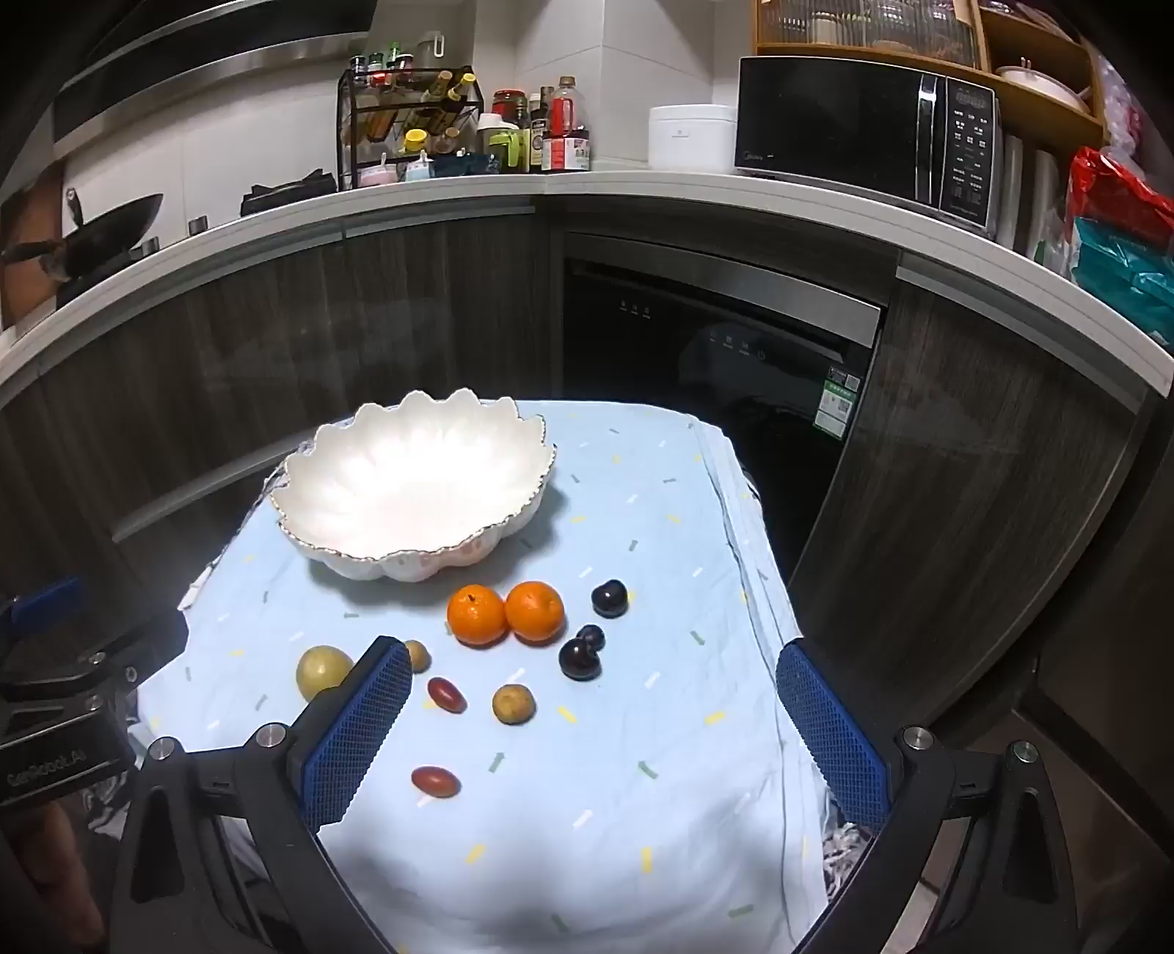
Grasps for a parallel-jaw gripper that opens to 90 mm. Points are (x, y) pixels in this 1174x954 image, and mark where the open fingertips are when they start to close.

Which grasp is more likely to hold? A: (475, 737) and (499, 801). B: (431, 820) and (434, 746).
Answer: B

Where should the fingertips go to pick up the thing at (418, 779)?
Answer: [[433, 811], [438, 755]]

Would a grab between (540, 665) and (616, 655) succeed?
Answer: Yes

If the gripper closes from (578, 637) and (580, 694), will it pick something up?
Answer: No

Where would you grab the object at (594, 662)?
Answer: [[545, 664], [613, 664]]

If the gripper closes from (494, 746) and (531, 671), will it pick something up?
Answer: Yes

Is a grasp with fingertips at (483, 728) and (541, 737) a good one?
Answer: No

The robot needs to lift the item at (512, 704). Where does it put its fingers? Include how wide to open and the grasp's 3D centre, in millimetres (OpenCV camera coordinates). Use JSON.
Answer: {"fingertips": [[515, 680], [517, 738]], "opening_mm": 44, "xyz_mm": [-50, 134, 275]}

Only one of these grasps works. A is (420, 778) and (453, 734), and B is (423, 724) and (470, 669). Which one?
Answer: B

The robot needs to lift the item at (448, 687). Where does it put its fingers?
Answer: [[431, 718], [462, 676]]

